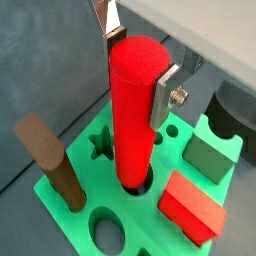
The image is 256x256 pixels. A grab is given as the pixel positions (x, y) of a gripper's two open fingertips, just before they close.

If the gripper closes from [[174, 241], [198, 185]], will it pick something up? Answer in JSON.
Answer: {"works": true}

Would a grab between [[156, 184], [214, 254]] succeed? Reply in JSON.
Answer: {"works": true}

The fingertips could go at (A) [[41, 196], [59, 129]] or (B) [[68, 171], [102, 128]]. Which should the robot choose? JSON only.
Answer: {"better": "A", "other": "finger_hits_object"}

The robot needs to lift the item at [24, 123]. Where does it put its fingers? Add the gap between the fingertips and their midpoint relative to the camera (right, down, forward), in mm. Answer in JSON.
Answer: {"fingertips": [[31, 179], [67, 140]], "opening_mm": 48, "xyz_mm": [-83, 25, 175]}

